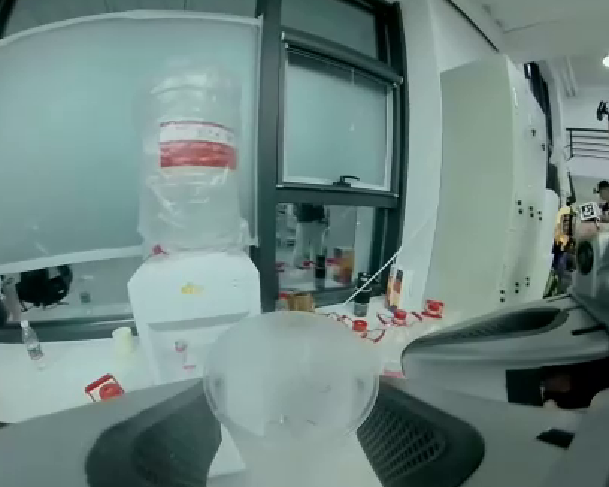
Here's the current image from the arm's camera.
the surface at x=357, y=148 distance from lens ... 1.3 m
the surface at x=405, y=278 to the surface at x=357, y=148 straight line ... 0.8 m
nearest to cam (the surface at x=294, y=145|the surface at x=300, y=244) ... the surface at x=294, y=145
depth reading for the surface at x=405, y=278 ... 1.2 m
the surface at x=451, y=266 depth (from camera) ... 1.1 m
more distant: the surface at x=476, y=392 or the surface at x=287, y=220 ... the surface at x=287, y=220
distance from the surface at x=287, y=220 to the surface at x=294, y=145 ... 0.4 m
